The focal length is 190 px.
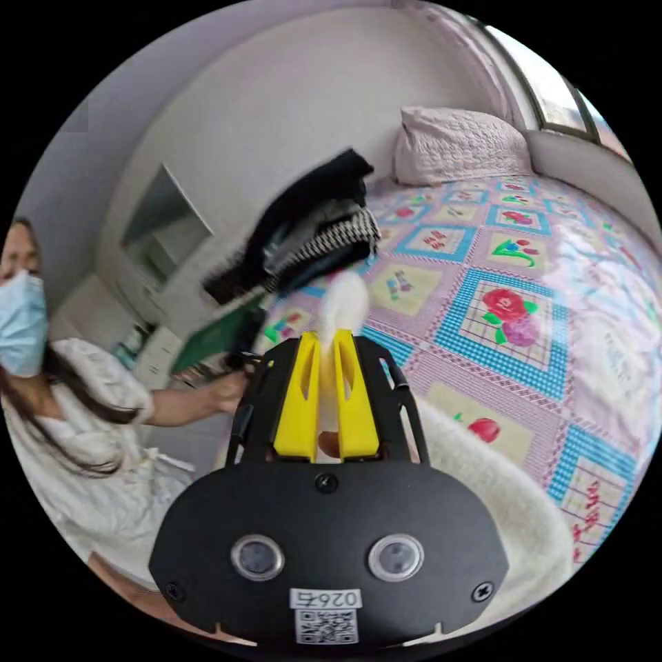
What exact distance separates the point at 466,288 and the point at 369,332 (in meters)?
0.23

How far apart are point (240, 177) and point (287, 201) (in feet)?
5.32

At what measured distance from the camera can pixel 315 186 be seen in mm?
399

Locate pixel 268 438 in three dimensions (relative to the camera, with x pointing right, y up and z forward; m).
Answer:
(-0.023, -0.036, 0.062)

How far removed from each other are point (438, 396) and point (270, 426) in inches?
10.18

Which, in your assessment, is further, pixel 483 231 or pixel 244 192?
pixel 244 192

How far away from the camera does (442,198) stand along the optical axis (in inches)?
27.48

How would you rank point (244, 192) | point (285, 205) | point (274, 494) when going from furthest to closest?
point (244, 192)
point (285, 205)
point (274, 494)

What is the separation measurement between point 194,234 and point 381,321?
2.49m

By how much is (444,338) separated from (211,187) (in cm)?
227.8

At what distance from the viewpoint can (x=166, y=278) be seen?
218.8 cm

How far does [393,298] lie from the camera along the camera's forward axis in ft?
1.37

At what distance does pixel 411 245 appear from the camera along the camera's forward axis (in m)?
0.53

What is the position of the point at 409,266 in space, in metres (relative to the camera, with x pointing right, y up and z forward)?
(0.203, 0.185, 0.471)

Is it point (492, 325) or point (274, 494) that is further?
point (492, 325)

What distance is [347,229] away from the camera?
500 mm

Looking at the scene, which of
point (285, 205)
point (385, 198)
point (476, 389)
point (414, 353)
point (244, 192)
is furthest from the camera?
point (244, 192)

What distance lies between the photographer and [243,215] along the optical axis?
163.7cm

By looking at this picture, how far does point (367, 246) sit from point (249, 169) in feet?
5.49

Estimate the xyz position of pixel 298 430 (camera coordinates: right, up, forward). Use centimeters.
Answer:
(-1.2, -3.4, 6.6)

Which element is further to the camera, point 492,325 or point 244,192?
point 244,192

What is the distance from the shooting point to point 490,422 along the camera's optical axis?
0.613 ft

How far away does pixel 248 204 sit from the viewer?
5.080 feet
